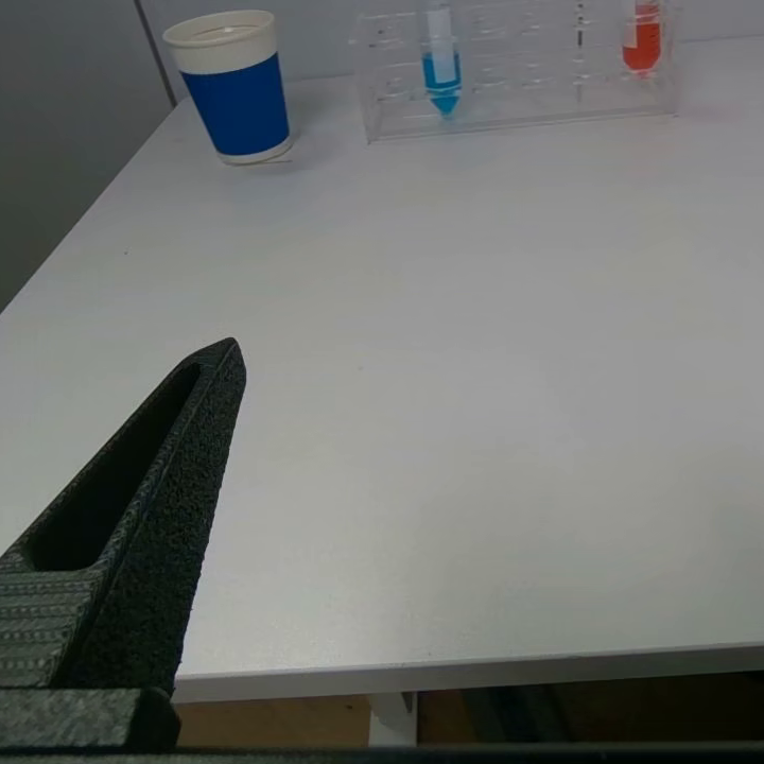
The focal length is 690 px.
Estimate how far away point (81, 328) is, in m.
0.38
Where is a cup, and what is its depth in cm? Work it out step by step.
Pixel: (223, 44)
Endpoints: (191, 94), (281, 81)
Apparent size = sqrt((281 - 191)**2 + (94 - 81)**2) = 91 px
Physical size ~ 6.5 cm
Depth = focal length * physical size / apparent size = 690 * 6.5 / 91 = 49.3 cm
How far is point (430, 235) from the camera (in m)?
0.42
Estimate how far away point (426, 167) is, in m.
0.50
